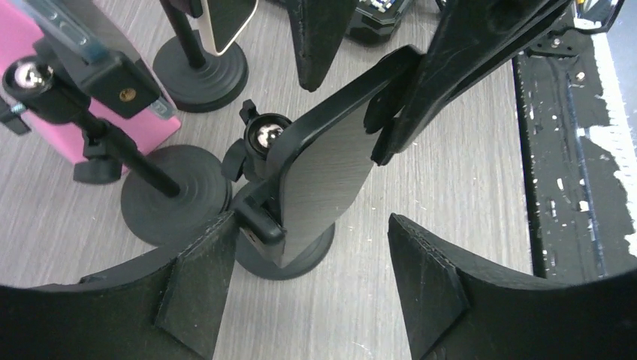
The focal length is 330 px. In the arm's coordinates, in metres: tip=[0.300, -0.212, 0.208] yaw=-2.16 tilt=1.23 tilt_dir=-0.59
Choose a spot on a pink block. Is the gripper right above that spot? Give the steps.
Pink block: pixel (149, 129)
Where the gripper would land: (311, 220)
Error right in the picture ~ -0.170 m
Error up in the picture ~ 0.130 m
Picture right, in the arm's axes = (cos(yaw), sin(yaw)) = (cos(-2.16), sin(-2.16)) = (-0.556, -0.831)
Picture up, in the arm's axes = (-sin(yaw), cos(yaw)) = (0.831, -0.556)
Move = error right * picture right + error up * picture up = -0.170 * (-0.556, -0.831) + 0.130 * (0.831, -0.556) = (0.203, 0.069) m
Goal = tip + move = (0.300, -0.212) + (0.203, 0.069) = (0.503, -0.143) m
Distance to move = sqrt(0.203**2 + 0.069**2) = 0.214 m
Lined up (within 0.02 m)? 0.214 >= 0.02, so no
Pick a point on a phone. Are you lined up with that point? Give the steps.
Phone: pixel (221, 22)
Where the gripper would land: (311, 220)
Error right in the picture ~ -0.074 m
Error up in the picture ~ 0.173 m
Picture right, in the arm's axes = (cos(yaw), sin(yaw)) = (cos(-2.16), sin(-2.16)) = (-0.556, -0.831)
Picture up, in the arm's axes = (-sin(yaw), cos(yaw)) = (0.831, -0.556)
Move = error right * picture right + error up * picture up = -0.074 * (-0.556, -0.831) + 0.173 * (0.831, -0.556) = (0.185, -0.035) m
Goal = tip + move = (0.300, -0.212) + (0.185, -0.035) = (0.485, -0.247) m
Distance to move = sqrt(0.185**2 + (-0.035)**2) = 0.188 m
Lined up (within 0.02 m)? 0.188 >= 0.02, so no
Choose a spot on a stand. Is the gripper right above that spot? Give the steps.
Stand: pixel (204, 79)
Where the gripper would land: (311, 220)
Error right in the picture ~ -0.128 m
Error up in the picture ~ 0.208 m
Picture right, in the arm's axes = (cos(yaw), sin(yaw)) = (cos(-2.16), sin(-2.16)) = (-0.556, -0.831)
Picture up, in the arm's axes = (-sin(yaw), cos(yaw)) = (0.831, -0.556)
Move = error right * picture right + error up * picture up = -0.128 * (-0.556, -0.831) + 0.208 * (0.831, -0.556) = (0.244, -0.009) m
Goal = tip + move = (0.300, -0.212) + (0.244, -0.009) = (0.544, -0.221) m
Distance to move = sqrt(0.244**2 + (-0.009)**2) = 0.244 m
Lined up (within 0.02 m)? 0.244 >= 0.02, so no
